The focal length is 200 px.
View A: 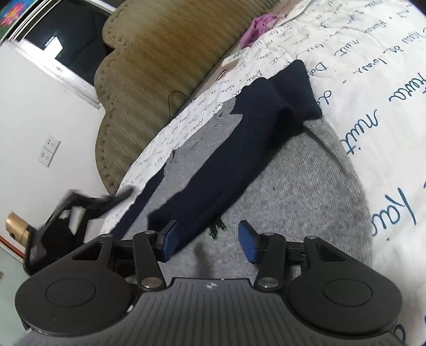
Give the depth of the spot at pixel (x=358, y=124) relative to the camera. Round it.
Maybe 11 cm.
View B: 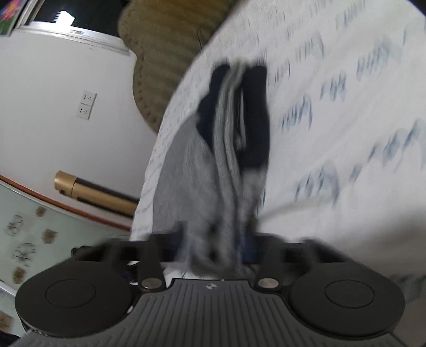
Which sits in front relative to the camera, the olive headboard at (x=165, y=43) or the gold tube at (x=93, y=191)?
The olive headboard is the nearer one.
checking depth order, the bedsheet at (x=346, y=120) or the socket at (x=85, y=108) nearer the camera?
That's the bedsheet.
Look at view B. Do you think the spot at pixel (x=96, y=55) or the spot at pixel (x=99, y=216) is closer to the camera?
Going with the spot at pixel (x=96, y=55).
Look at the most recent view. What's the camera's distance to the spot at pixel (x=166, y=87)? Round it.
I'd say 94 cm.
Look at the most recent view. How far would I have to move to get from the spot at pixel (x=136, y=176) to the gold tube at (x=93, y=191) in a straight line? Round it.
They're about 29 cm apart.
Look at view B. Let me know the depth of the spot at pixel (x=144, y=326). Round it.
Depth: 4 cm.
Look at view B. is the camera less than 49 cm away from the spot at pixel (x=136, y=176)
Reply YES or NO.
NO
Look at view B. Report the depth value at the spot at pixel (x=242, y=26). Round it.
The camera is 33 cm from the spot at pixel (x=242, y=26).
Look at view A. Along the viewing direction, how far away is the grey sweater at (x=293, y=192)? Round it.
14 cm or so.
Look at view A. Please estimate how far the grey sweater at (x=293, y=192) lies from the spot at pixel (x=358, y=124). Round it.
Somewhere around 7 cm.
